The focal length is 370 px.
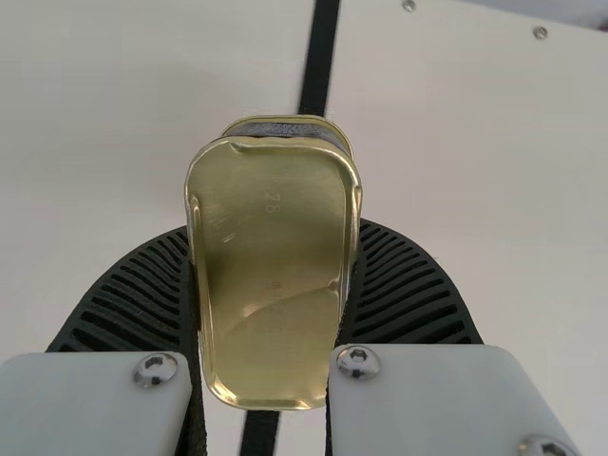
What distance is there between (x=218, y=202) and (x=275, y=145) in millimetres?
21

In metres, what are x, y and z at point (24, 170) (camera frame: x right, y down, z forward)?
(-0.215, -0.044, 0.283)

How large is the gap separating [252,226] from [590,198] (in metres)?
0.366

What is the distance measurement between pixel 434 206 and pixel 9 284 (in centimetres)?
33.1

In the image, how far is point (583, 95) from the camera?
1.187 feet

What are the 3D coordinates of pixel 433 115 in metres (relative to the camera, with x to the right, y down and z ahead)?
(0.116, -0.101, 0.336)

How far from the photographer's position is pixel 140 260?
0.099 m

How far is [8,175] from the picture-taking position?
0.281 metres

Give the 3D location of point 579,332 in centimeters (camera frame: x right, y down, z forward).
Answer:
(22.9, 8.7, 30.8)

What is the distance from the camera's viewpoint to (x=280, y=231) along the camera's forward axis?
0.099 m

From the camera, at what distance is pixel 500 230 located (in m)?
0.319

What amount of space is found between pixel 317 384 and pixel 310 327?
0.019 meters

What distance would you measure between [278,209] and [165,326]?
0.039 meters

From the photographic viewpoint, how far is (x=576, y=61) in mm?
370

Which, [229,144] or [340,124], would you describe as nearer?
[229,144]

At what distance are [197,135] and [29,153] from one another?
128mm

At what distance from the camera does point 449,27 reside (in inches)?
14.20

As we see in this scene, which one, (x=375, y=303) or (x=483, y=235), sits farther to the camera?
(x=483, y=235)

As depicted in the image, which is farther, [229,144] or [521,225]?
[521,225]

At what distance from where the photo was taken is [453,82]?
0.347 m

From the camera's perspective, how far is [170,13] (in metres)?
0.329
